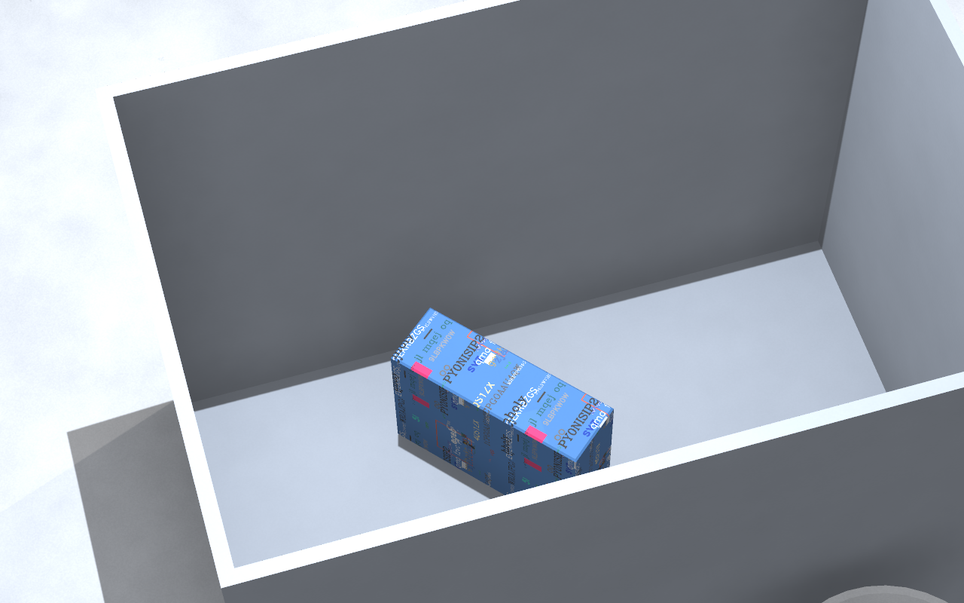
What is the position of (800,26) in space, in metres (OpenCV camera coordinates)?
(0.124, -0.106, 0.866)

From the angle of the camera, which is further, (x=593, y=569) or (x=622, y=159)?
(x=622, y=159)

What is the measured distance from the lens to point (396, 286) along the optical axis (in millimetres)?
936

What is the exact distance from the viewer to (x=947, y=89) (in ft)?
2.64

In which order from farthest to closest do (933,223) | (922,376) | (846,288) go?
(846,288)
(922,376)
(933,223)

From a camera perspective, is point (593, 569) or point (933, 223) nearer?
point (593, 569)

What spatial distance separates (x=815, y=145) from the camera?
3.083 ft

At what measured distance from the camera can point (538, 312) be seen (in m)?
0.99

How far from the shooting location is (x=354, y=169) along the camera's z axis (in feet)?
2.82

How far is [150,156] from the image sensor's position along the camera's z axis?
2.677 feet

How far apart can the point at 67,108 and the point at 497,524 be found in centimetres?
43.9

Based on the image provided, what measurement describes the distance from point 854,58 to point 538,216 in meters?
0.14

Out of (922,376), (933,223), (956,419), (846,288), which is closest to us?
(956,419)

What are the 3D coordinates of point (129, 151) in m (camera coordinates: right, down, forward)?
(-0.128, -0.054, 0.810)

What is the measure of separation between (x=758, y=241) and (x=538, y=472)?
16.4 centimetres

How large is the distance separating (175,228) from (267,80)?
0.09 m

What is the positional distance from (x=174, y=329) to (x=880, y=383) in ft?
1.00

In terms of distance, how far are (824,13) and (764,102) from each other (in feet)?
0.17

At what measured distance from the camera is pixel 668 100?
2.891 ft

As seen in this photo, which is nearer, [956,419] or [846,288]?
[956,419]

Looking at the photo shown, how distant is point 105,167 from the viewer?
1037 mm

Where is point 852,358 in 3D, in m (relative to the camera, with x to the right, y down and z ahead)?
(0.162, 0.025, 0.973)

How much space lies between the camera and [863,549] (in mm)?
803
